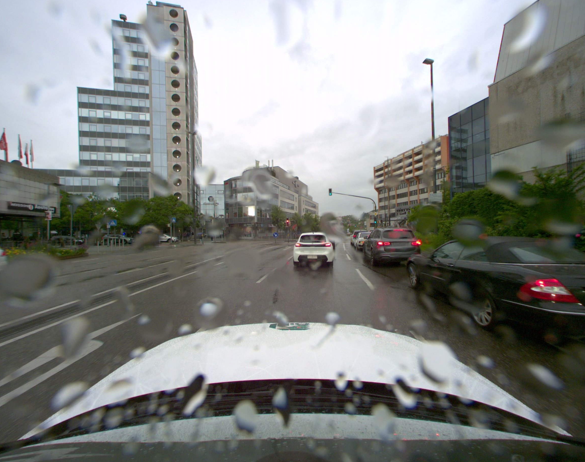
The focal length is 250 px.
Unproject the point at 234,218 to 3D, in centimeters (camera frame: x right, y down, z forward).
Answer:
(-1594, -346, 6592)

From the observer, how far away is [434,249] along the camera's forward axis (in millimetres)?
5796

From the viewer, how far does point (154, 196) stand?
52999mm

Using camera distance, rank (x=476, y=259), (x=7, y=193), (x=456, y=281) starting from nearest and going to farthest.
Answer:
(x=476, y=259)
(x=456, y=281)
(x=7, y=193)

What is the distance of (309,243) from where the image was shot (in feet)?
33.1

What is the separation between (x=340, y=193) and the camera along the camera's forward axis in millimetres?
33261

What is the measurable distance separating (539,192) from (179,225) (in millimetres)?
54454

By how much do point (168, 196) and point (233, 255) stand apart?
46.4 metres

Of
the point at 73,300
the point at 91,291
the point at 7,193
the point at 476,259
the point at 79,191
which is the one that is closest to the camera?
the point at 476,259

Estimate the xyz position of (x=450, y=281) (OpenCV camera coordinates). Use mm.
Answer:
(3015, 964, 4806)

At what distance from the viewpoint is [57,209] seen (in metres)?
27.3

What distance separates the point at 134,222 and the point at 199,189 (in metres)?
26.3

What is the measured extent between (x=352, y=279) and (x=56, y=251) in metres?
15.3

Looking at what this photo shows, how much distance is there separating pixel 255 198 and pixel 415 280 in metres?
59.4

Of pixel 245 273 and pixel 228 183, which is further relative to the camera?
pixel 228 183

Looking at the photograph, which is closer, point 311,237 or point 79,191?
point 311,237

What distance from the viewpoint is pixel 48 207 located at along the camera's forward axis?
22.8 m

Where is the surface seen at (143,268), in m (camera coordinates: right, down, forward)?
(-6.22, 1.53, 10.01)

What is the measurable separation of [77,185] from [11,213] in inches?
1658

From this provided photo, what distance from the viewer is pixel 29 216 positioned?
2457 cm

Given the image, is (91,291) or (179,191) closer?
(91,291)

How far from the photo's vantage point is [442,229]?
13.3 meters

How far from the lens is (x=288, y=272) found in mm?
9035
